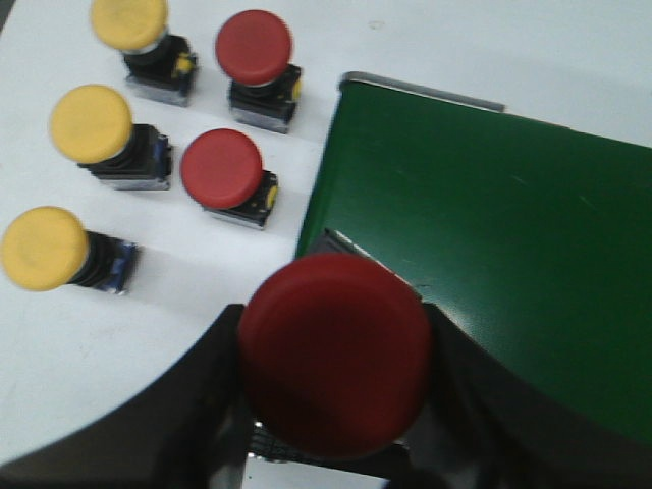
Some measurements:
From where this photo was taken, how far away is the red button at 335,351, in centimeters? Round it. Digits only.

10

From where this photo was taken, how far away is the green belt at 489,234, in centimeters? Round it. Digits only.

23

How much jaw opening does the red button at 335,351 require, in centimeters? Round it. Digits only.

4

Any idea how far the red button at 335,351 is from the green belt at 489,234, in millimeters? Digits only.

152

